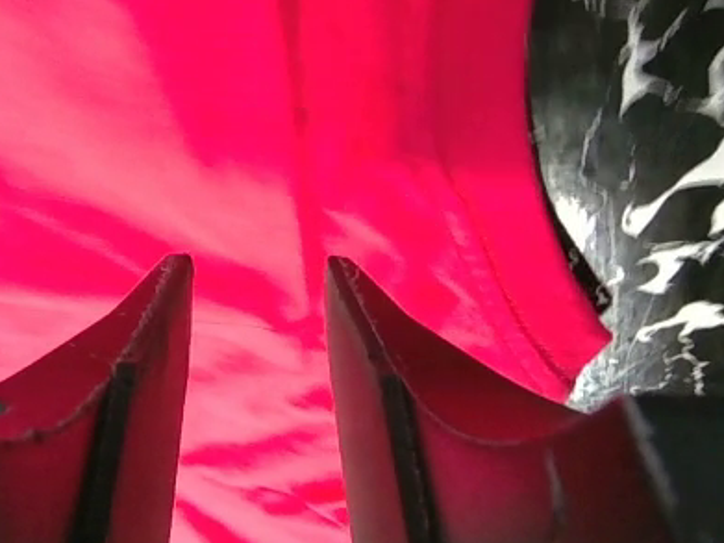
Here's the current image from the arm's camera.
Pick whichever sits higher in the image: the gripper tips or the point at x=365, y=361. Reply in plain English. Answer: In the image, the gripper tips appear higher than the point at x=365, y=361.
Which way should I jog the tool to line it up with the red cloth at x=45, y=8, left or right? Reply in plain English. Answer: To reach the red cloth, the hand has to go left.
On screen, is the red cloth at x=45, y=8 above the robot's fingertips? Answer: Yes.
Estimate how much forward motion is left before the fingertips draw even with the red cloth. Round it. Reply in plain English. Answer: Ignoring sideways offset, the red cloth is ahead of the fingertips along the tool axis by 4 centimeters.
